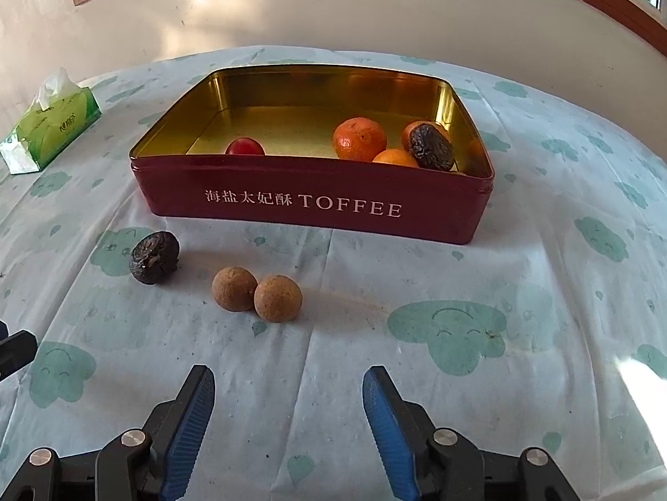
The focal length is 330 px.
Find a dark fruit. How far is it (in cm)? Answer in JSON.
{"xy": [154, 256], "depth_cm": 17.6}
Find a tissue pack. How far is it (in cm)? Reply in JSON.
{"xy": [49, 123], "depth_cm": 30.1}
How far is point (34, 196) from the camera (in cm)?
28.1
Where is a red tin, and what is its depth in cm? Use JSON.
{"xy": [317, 201], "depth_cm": 19.1}
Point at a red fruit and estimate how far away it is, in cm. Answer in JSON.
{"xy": [245, 146], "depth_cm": 22.4}
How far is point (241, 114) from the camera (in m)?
0.311
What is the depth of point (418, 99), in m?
0.270
